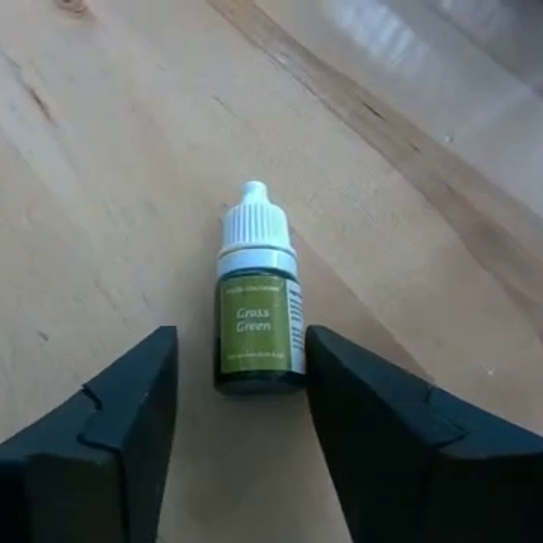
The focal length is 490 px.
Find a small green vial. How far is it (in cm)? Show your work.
Pixel: (260, 340)
Edges: (216, 288), (299, 288)
Span in pixels = 299 - 216 = 83 px
Physical span ≈ 1.7 cm
Distance from the camera = focal length * physical span / span in pixels = 490 * 1.7 / 83 = 10.0 cm
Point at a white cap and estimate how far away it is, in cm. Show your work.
Pixel: (257, 223)
Edges: (226, 218), (286, 219)
Span in pixels = sqrt((286 - 226)^2 + (219 - 218)^2) = 60 px
Physical span ≈ 1.4 cm
Distance from the camera = focal length * physical span / span in pixels = 490 * 1.4 / 60 = 11.4 cm
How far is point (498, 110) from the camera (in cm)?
14.2
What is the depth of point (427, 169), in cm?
13.3
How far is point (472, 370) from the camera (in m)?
0.112
